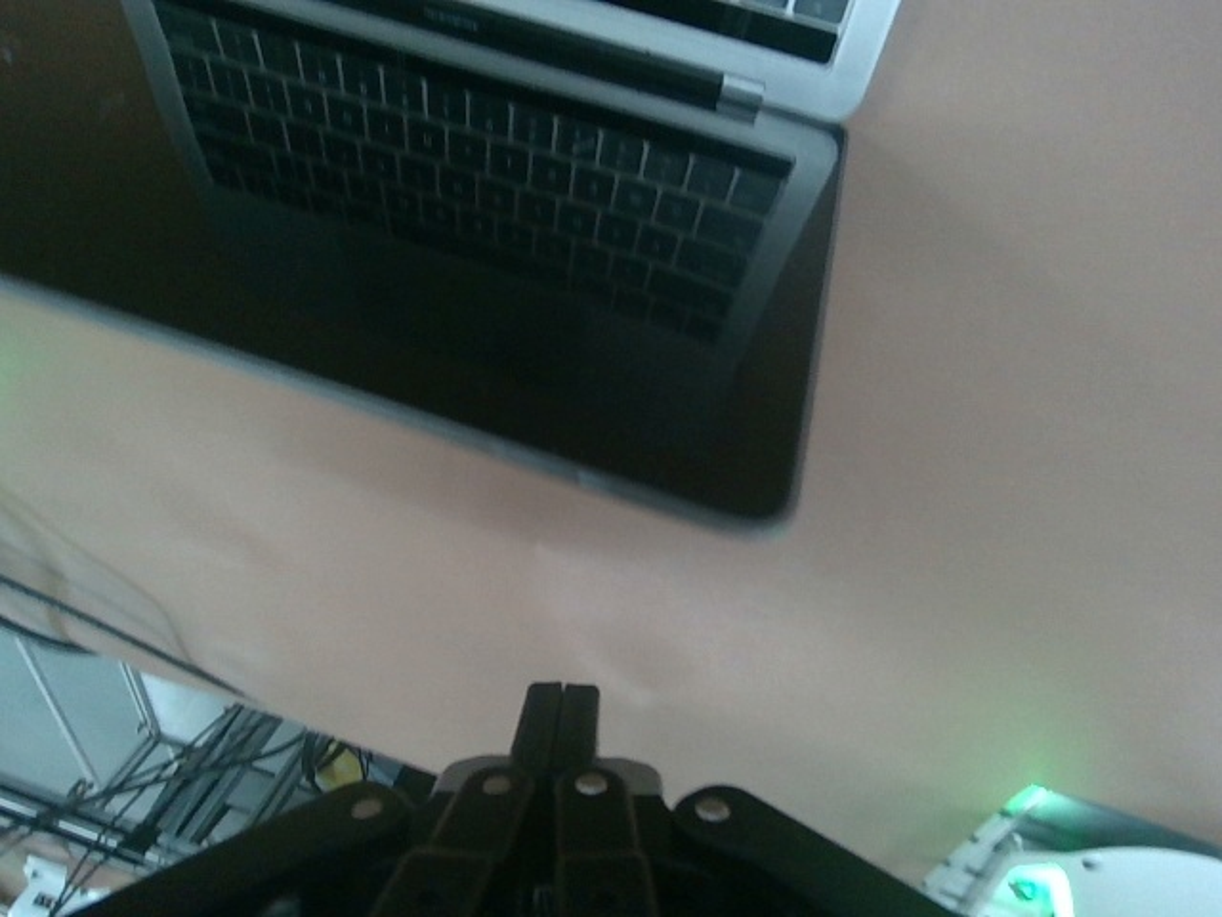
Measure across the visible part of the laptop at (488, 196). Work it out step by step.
True size ~ 28.7 cm
Endpoints: (160, 128), (828, 267)
Size in pixels = sqrt((828 - 160)**2 + (267 - 128)**2) = 682 px
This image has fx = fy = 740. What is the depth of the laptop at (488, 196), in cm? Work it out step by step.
Distance = focal length * true size / size in pixels = 740 * 28.7 / 682 = 31.1 cm
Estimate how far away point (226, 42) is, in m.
0.293
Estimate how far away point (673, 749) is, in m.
0.517
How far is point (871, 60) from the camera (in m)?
0.246
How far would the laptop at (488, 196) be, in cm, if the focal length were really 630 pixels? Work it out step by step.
Distance = focal length * true size / size in pixels = 630 * 28.7 / 682 = 26.5 cm
